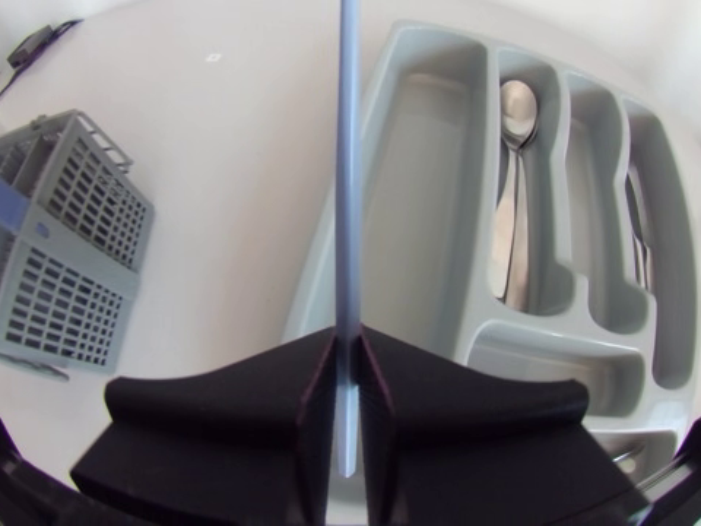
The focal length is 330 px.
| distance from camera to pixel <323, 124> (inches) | 10.4 |
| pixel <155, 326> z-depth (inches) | 8.1 |
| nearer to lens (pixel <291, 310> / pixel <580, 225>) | pixel <291, 310> |
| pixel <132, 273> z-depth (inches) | 8.2 |
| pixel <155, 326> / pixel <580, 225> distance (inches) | 12.9 |
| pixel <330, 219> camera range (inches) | 6.8 |
